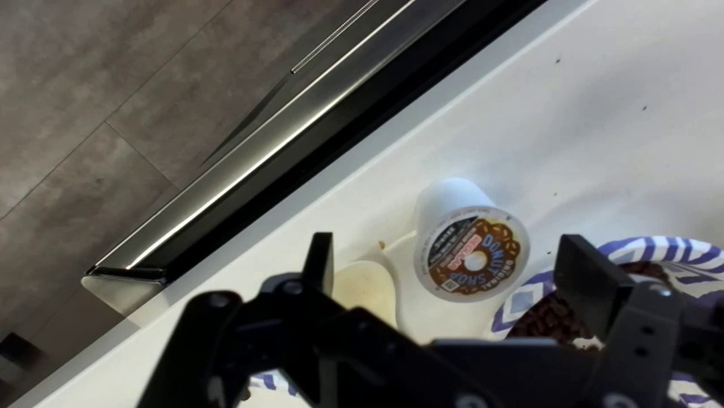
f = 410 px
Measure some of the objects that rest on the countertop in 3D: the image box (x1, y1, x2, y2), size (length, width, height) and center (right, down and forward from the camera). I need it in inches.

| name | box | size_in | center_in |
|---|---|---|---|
| cream plastic object | [413, 178, 529, 303] | [1.9, 1.8, 1.9] | [1.8, 0.5, 7.8] |

